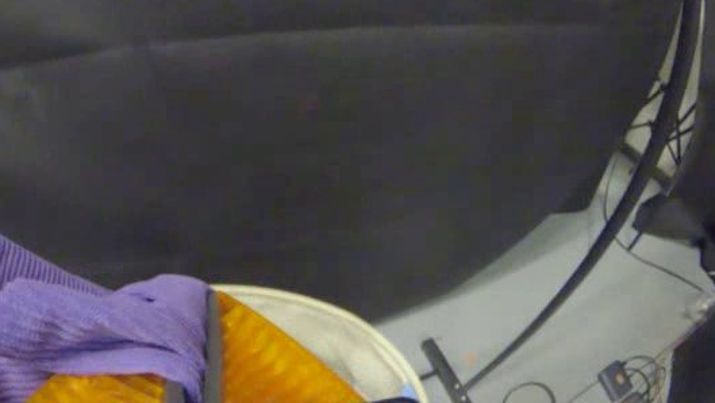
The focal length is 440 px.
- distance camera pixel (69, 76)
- Its depth is about 333 millimeters.
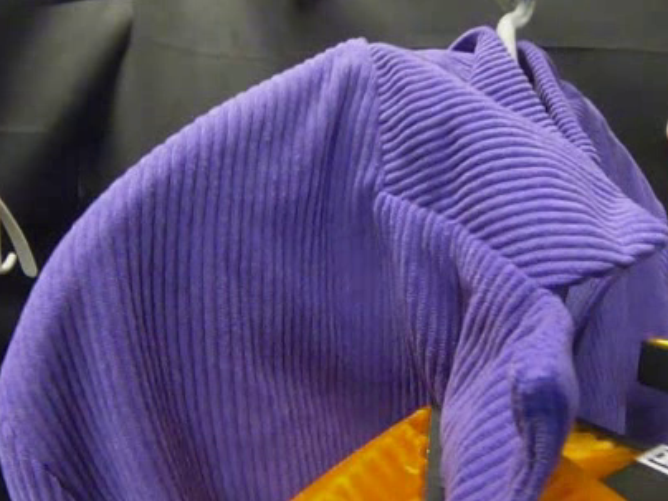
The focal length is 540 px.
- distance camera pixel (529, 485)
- Its depth is about 93 millimeters.
